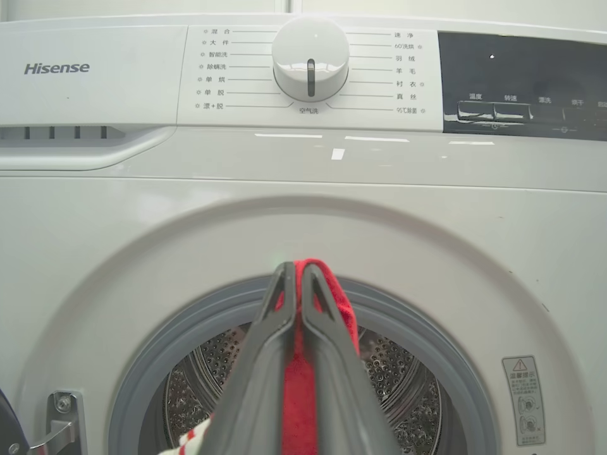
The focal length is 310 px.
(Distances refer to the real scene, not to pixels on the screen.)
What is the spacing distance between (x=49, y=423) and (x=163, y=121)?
23.7 cm

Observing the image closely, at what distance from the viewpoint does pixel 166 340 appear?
0.220 m

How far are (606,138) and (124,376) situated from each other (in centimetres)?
38.4

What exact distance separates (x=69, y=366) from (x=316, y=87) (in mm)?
267

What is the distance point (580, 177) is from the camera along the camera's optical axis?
0.657ft

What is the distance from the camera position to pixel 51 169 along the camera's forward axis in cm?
20.9

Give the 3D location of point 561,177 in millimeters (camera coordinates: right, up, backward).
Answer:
(174, 34, -200)

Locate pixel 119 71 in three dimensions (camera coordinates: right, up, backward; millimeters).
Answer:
(-127, 108, -206)

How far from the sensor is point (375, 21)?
0.209m

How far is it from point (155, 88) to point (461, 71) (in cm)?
20.9

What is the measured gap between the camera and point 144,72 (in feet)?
0.674

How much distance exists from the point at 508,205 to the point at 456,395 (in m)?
0.140

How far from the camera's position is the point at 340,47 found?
190 millimetres

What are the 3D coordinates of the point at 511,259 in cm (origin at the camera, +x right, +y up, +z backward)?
(13.8, -2.2, -20.1)

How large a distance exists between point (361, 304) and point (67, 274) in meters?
0.204

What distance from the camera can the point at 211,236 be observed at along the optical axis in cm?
21.0

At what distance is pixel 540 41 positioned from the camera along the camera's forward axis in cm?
20.8

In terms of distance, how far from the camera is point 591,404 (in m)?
0.209
